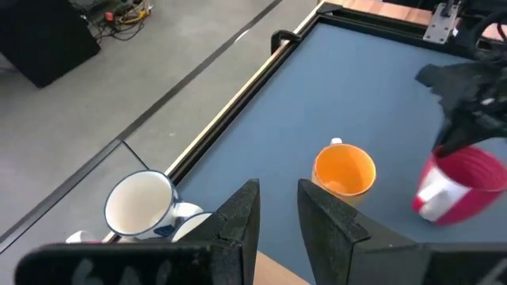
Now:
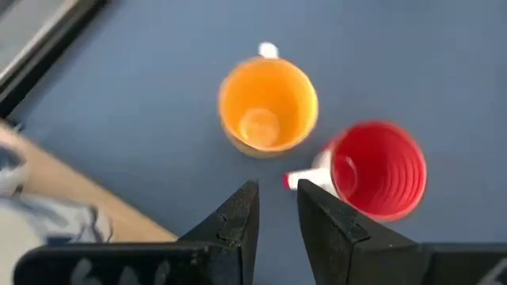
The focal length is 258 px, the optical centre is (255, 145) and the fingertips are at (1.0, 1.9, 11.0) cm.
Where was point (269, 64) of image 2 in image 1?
[340, 146]
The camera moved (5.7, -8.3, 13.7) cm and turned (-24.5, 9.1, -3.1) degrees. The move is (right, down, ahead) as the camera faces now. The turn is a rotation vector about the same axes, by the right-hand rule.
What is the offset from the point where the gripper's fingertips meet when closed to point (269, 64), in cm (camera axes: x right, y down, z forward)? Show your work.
Same point in image 1: (340, 146)
Lens distortion: small
Corrected for the turn = (340, 146) rotated by (24.5, -9.1, 3.1) degrees = (304, 35)
Shift in x = 304 − 269 = 35 px
Pixels from centre = 304 − 255 = 49 px
Depth = (focal length × move right − pixels from centre × move ahead) ÷ shift = (258 × 5.7 − 49 × 13.7) ÷ 35 = (1470.6 − 671.3) ÷ 35 = 799.3 ÷ 35 = 22.8 cm
Right of the camera = (x − centre x) × depth ÷ focal length = (269 − 255) × 22.8 ÷ 258 = 1.2 cm
Down from the camera = (y − centre y) × depth ÷ focal length = (64 − 145) × 22.8 ÷ 258 = -7.2 cm
From the fingertips = (right, down, depth) − fingertips = (1.2, -7.2, 22.8) − (1.0, 1.9, 11.0) = (0.2, -9.1, 11.8) cm
Would the fingertips close on that exact spot? no
